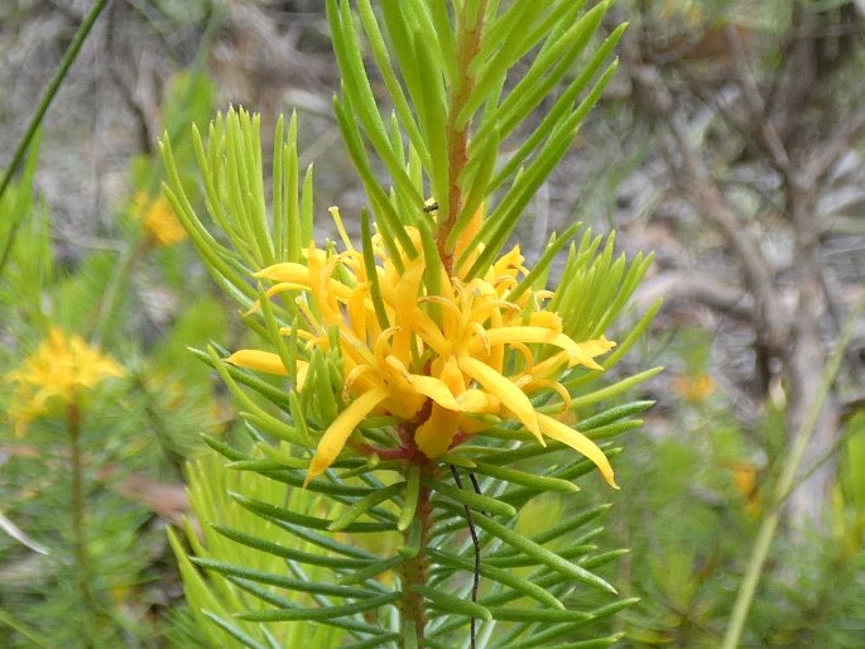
Tell me the distance between the reddish-green stem at (417, 577) and the curled yellow petal at (342, 431). I need it in centimeters.
=> 2.7 centimetres.
How far is the point at (80, 422) beyond the reddish-green stem at (417, 577) as seen from the camera (centimeters)?
=> 7.5 centimetres.
Of the plant branch at (78, 515) and the point at (289, 251), which lies nearer to the camera?
=> The point at (289, 251).
Roughly how far is the plant branch at (78, 515) from the point at (289, 251) in the actual scene (centimeters)?
=> 10.2 centimetres.
How far into the scene is the yellow flower at (428, 349), counting from the camera (centimeters)?
=> 12.2 centimetres.
How far does the curled yellow petal at (342, 431) lie from the point of view of this shot (centimeters)?
=> 11.2 centimetres.
